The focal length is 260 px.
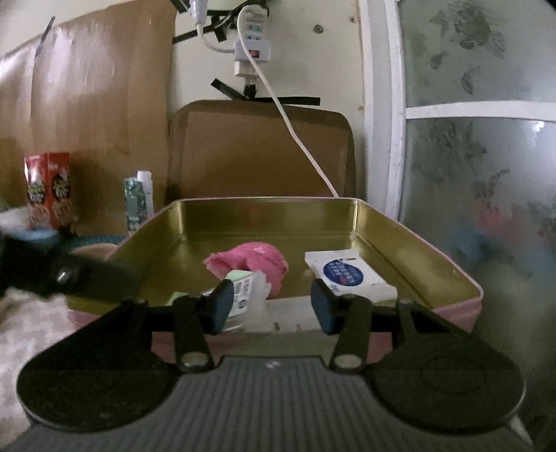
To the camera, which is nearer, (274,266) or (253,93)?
(274,266)

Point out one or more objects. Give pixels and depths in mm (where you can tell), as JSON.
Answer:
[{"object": "red box", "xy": [47, 190]}, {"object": "pink tin", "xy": [462, 306], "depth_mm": 130}]

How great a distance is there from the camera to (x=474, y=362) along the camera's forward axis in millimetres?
44

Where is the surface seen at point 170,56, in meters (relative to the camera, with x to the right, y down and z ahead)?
(-0.208, -0.341, 0.413)

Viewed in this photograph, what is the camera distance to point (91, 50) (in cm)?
37.0

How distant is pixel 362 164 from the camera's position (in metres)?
0.516

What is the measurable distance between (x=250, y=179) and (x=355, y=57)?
1.175 feet

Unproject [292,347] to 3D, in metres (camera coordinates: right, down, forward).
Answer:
(0.009, 0.057, 0.112)

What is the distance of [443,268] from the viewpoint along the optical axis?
19.3 centimetres

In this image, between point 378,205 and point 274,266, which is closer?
point 274,266

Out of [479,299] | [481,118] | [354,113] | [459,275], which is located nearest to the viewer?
[479,299]

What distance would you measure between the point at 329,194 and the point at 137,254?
348 mm

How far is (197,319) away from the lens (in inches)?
3.05

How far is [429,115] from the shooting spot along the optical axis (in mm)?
352

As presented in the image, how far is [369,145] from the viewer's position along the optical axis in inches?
19.16

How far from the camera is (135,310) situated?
0.078 metres

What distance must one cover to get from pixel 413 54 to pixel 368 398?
0.534 meters

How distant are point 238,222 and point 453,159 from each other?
1.169ft
